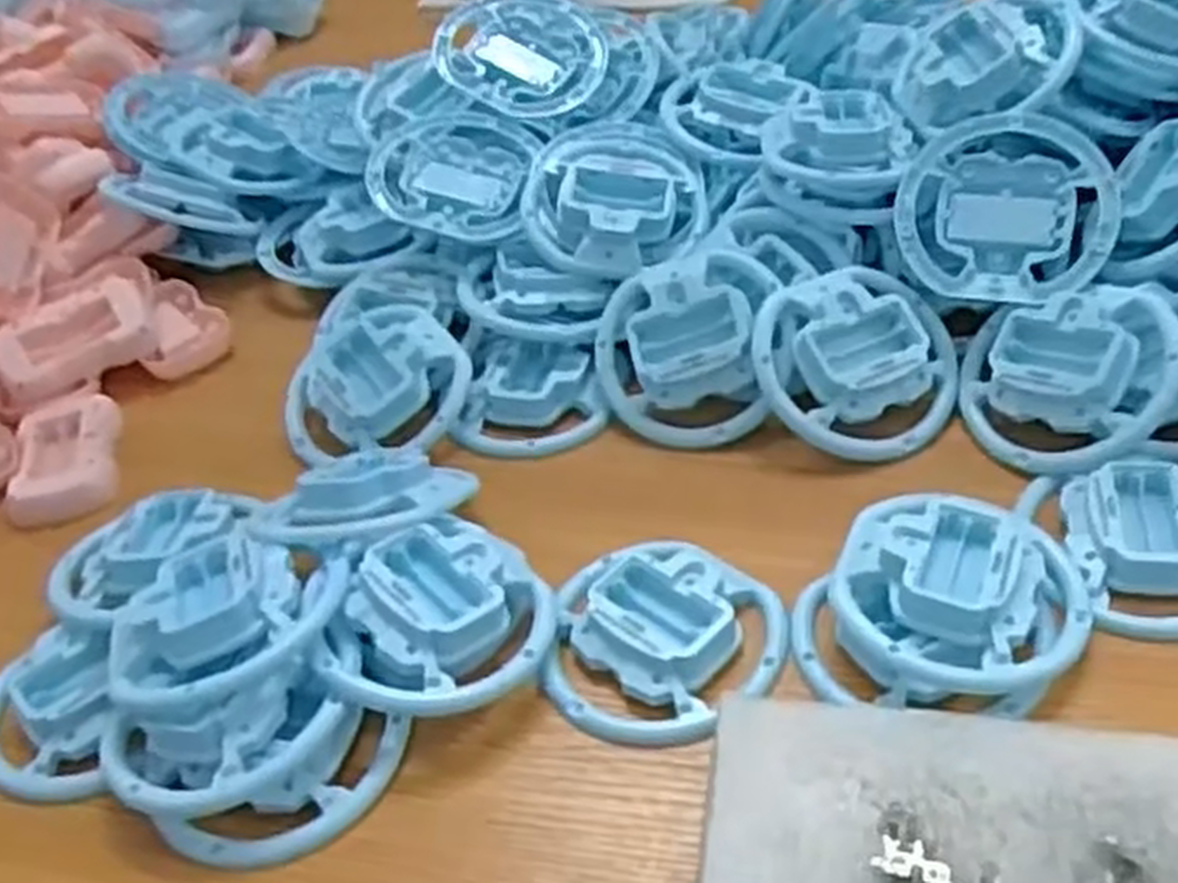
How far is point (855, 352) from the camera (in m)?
0.577
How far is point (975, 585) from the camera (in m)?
0.462
